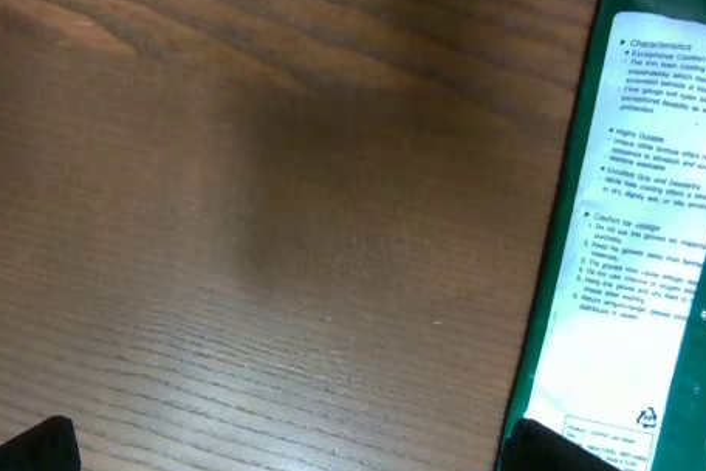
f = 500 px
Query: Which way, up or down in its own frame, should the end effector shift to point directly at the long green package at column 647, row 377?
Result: down
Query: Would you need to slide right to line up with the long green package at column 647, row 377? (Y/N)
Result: Y
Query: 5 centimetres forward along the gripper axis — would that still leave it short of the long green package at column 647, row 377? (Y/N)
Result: Y
